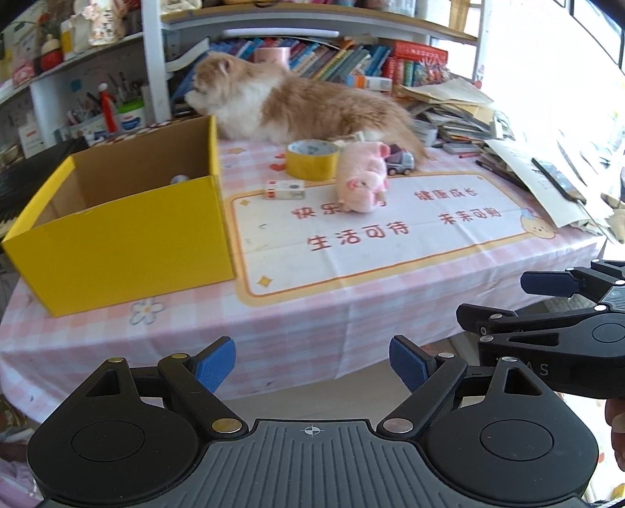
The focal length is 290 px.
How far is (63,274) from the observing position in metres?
0.204

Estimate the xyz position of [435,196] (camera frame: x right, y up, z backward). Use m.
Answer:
(0.191, 0.115, -0.423)

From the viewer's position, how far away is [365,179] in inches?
13.55

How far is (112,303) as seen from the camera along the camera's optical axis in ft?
0.819

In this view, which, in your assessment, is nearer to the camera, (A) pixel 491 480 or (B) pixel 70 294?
(A) pixel 491 480

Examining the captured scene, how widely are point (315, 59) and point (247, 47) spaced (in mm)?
188

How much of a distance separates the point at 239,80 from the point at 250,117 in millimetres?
88

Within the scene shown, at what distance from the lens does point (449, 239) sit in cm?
34.6

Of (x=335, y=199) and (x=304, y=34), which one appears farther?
(x=304, y=34)

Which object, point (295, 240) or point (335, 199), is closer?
point (295, 240)

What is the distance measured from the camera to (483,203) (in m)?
0.423

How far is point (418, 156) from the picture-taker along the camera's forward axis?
0.505 meters

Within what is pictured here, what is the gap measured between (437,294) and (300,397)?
2.331 ft

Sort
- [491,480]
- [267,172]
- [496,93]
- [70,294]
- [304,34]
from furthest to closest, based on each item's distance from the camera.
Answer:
[496,93]
[304,34]
[267,172]
[70,294]
[491,480]

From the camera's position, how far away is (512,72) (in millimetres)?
928

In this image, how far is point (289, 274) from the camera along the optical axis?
0.294 metres

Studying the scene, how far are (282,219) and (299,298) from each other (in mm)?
128

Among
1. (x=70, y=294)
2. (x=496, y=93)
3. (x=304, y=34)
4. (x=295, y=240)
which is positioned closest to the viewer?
(x=70, y=294)

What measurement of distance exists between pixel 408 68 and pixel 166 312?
95.0 centimetres

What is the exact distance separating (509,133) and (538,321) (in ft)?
2.568

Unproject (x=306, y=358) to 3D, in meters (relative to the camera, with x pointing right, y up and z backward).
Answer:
(-0.008, -0.102, -0.323)

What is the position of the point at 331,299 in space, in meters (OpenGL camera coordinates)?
(0.016, -0.028, -0.275)

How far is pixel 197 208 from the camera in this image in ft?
0.709
